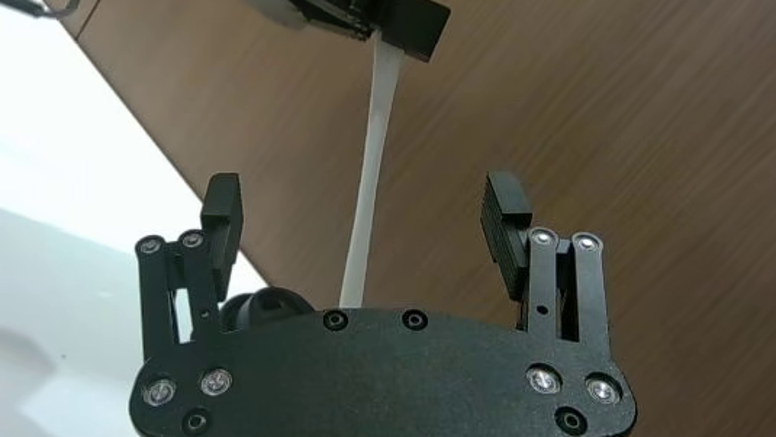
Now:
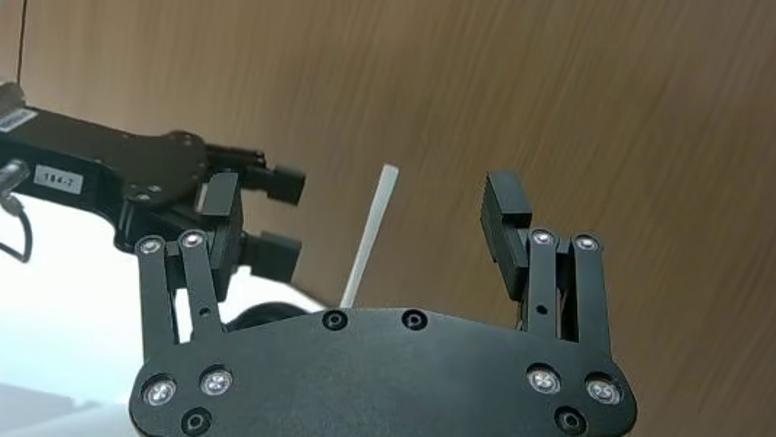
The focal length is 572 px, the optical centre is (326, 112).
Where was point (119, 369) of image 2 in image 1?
[118, 298]
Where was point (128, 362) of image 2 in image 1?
[127, 295]
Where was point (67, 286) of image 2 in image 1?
[93, 206]
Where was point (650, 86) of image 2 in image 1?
[703, 229]
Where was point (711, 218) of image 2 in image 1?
[720, 373]
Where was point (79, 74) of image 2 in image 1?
[164, 26]
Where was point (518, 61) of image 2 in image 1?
[586, 163]
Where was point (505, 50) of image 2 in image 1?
[578, 148]
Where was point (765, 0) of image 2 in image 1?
out of view
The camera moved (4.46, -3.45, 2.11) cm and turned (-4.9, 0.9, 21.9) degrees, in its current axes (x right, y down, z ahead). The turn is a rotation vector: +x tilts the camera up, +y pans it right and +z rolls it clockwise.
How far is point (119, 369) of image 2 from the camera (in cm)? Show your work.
Same point in image 1: (118, 298)
Lens distortion: small
With the camera's turn undone = (118, 298) rotated by (4.9, -0.9, -21.9) degrees = (188, 311)
Shift in x = 188 − 119 = 69 px
Pixels from centre = 188 − 326 = -138 px
Depth = (focal length × move right − pixels from centre × move ahead) ÷ shift = (572 × 4.46 − (-138) × 2.11) ÷ 69 = (2551.12 − (-291.18)) ÷ 69 = 2842.3 ÷ 69 = 41.2 cm
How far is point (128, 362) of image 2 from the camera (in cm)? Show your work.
Same point in image 1: (127, 295)
Lens distortion: small
With the camera's turn undone = (127, 295) rotated by (4.9, -0.9, -21.9) degrees = (195, 305)
Shift in x = 195 − 128 = 67 px
Pixels from centre = 195 − 326 = -131 px
Depth = (focal length × move right − pixels from centre × move ahead) ÷ shift = (572 × 4.46 − (-131) × 2.11) ÷ 67 = (2551.12 − (-276.41)) ÷ 67 = 2827.53 ÷ 67 = 42.2 cm
